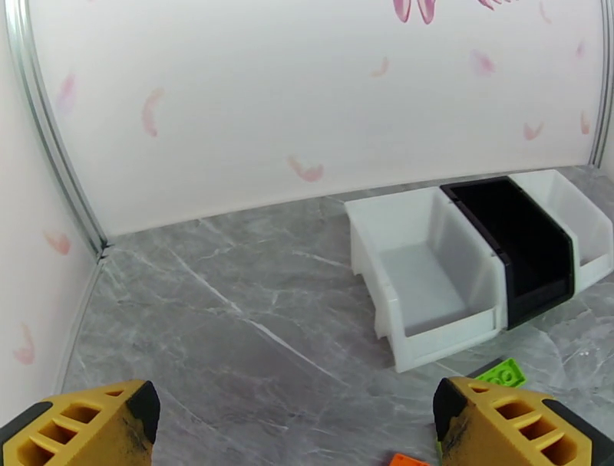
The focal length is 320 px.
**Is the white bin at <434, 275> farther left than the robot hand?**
No.

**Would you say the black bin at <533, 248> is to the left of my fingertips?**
No.

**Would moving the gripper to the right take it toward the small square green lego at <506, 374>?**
Yes.

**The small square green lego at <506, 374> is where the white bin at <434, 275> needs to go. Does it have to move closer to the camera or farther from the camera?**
Closer.

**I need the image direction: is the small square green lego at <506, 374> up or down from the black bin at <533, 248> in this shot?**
Down.

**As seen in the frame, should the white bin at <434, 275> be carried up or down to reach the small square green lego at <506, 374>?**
Down.

